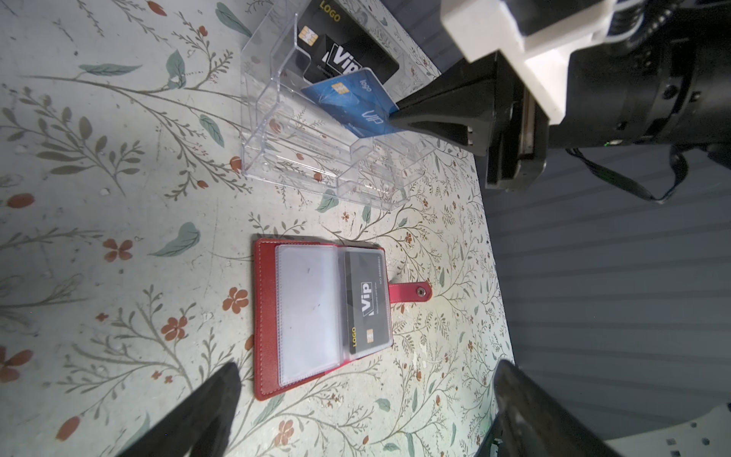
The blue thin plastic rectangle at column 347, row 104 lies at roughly 19.1 cm from the camera.
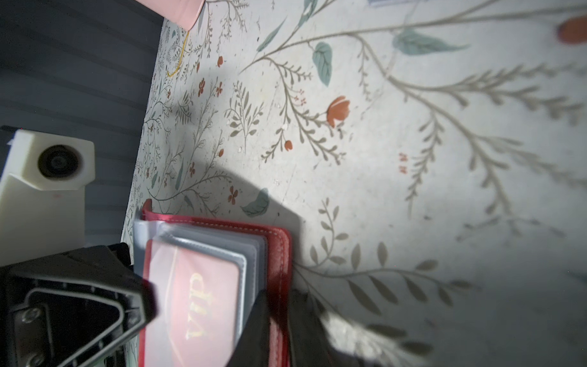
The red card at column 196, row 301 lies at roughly 10.1 cm from the camera.
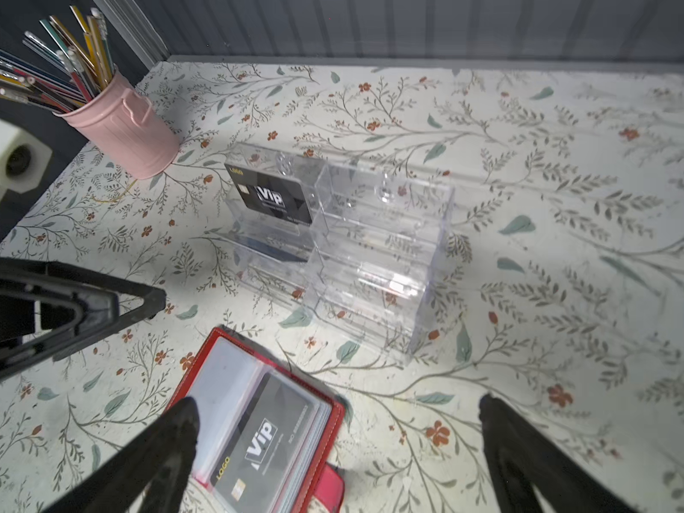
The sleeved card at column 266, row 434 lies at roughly 23.4 cm from the camera.
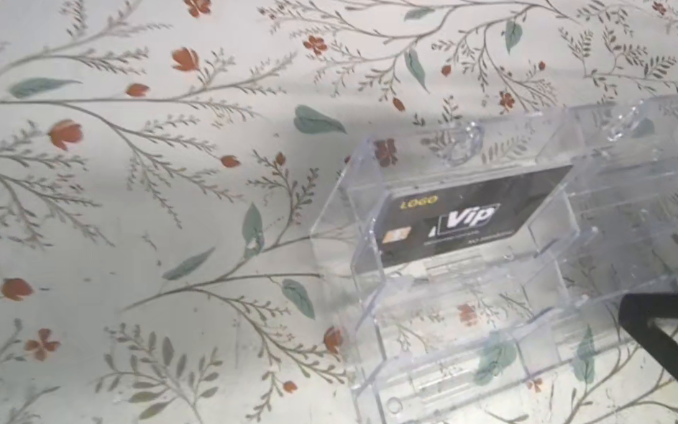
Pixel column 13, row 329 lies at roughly 21.1 cm from the camera.
